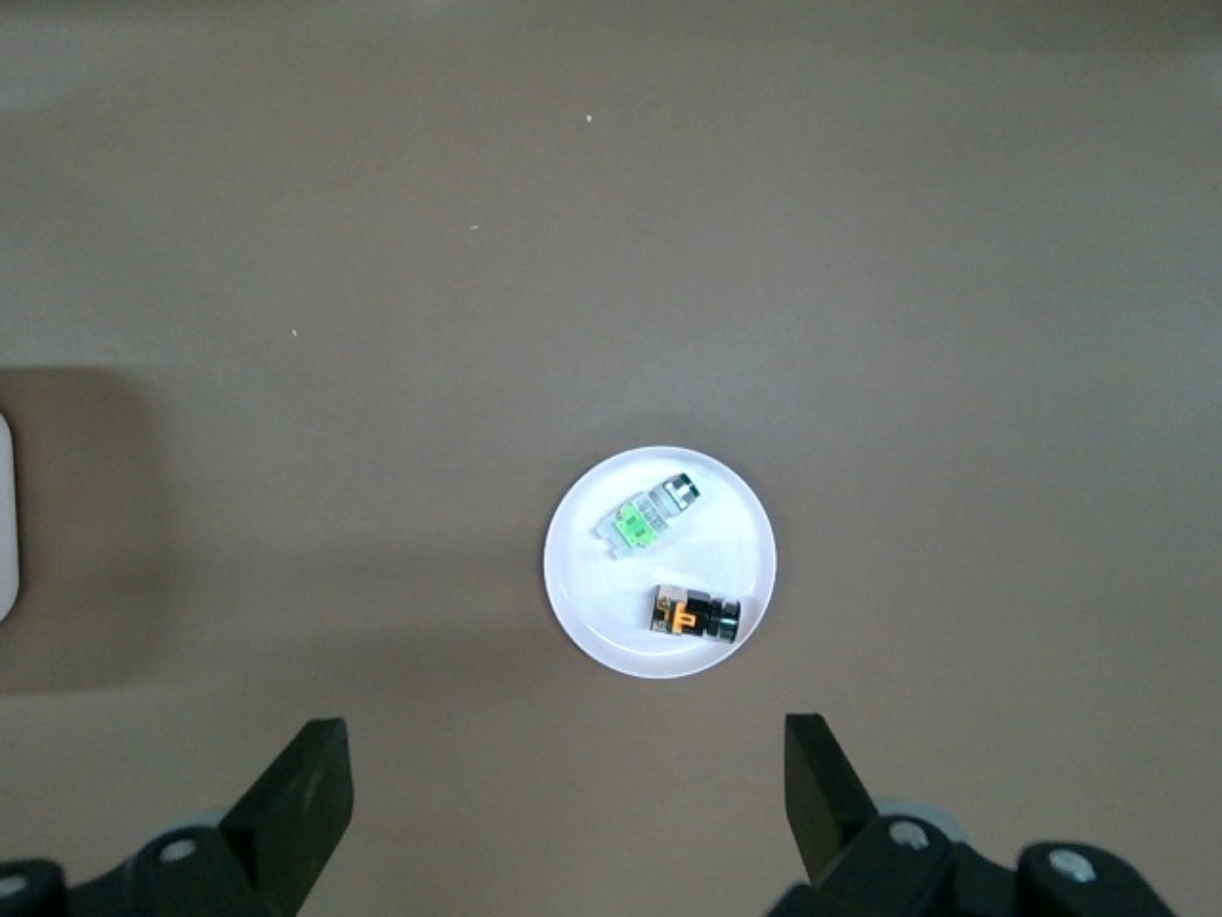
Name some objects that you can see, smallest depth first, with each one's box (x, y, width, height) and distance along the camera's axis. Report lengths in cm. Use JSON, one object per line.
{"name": "white plastic object", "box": [0, 415, 19, 206], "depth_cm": 56.1}
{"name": "white plate", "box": [544, 447, 231, 231], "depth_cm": 59.8}

